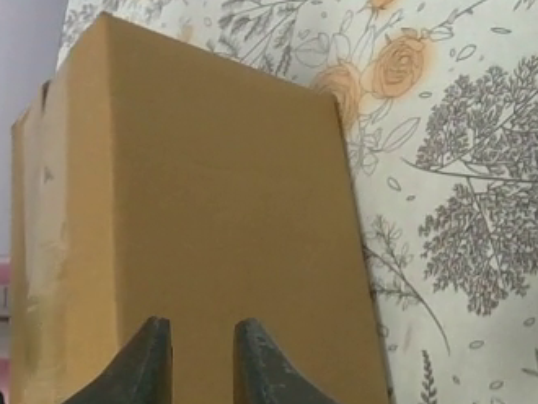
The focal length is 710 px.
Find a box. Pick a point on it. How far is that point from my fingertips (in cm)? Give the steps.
Where the fingertips would meet: pixel (203, 334), depth: about 14.9 cm
Box: pixel (188, 222), depth: about 24.5 cm
Forward = object depth - fingertip depth = 24.5 - 14.9 = 9.6 cm
Right of the fingertips: about -0.6 cm
Down from the fingertips: about -2.7 cm
Straight-line distance = sqrt(forward^2 + right^2 + down^2) = sqrt(9.6^2 + (-0.6)^2 + (-2.7)^2) = 10.0 cm
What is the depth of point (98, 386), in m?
0.103
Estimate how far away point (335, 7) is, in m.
0.336
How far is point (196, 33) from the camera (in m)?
0.441
